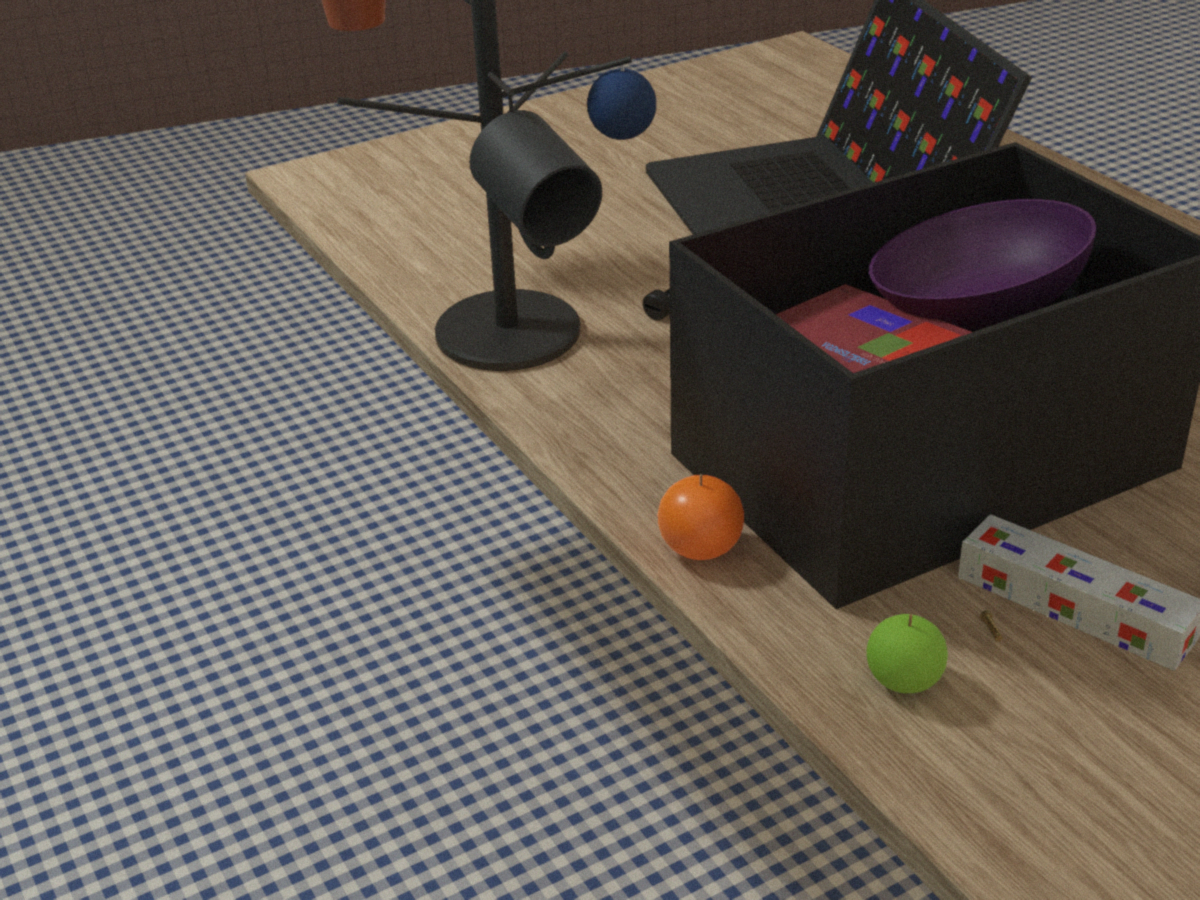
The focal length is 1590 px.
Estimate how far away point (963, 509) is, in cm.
130.9
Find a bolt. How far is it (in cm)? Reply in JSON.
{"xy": [657, 304], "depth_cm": 167.0}
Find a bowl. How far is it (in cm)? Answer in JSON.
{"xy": [985, 261], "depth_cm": 144.8}
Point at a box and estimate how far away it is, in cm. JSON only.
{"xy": [1082, 591], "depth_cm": 124.1}
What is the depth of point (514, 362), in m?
1.604
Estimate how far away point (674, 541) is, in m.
1.324
